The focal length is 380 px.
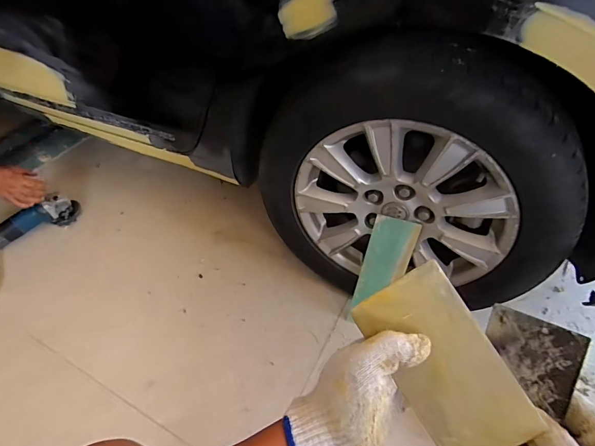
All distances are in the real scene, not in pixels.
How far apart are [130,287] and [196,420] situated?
1.307ft

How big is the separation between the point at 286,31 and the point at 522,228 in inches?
22.29

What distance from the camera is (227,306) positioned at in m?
1.014

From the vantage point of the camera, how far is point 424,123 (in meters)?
0.675

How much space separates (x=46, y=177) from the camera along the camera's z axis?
1.280 m

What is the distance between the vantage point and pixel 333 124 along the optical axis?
75.0cm

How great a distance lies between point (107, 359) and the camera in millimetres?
890

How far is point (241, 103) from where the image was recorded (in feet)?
2.724

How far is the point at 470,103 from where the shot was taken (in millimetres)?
629

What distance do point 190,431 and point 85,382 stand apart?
0.265 metres

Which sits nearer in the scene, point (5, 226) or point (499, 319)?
point (499, 319)

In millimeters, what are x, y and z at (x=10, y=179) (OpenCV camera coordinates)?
(-774, -118, 991)

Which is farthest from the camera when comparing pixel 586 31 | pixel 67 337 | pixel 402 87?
pixel 67 337

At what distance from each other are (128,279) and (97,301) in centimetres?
9.4

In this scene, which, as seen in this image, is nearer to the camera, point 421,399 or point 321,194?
point 421,399

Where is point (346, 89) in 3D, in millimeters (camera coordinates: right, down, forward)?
(92, -251, 704)

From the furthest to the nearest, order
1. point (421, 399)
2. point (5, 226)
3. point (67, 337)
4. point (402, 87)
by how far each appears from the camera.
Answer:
point (5, 226)
point (67, 337)
point (402, 87)
point (421, 399)

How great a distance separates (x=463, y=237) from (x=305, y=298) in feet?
1.380

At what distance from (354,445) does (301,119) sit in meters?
0.621

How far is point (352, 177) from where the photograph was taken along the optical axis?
2.636ft

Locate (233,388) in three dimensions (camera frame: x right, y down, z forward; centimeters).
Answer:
(-15.0, 38.4, 89.0)

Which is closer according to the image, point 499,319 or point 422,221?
point 499,319

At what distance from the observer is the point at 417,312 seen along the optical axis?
328 mm
